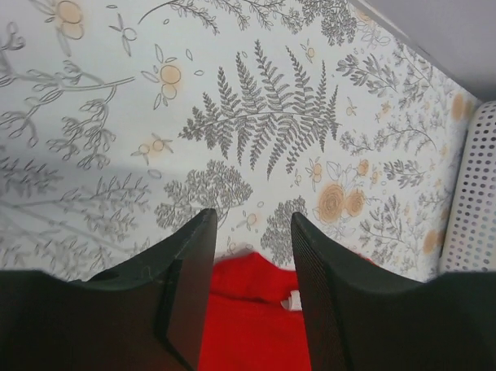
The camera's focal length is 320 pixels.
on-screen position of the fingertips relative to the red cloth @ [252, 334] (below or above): above
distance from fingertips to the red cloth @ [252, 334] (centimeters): 16.1
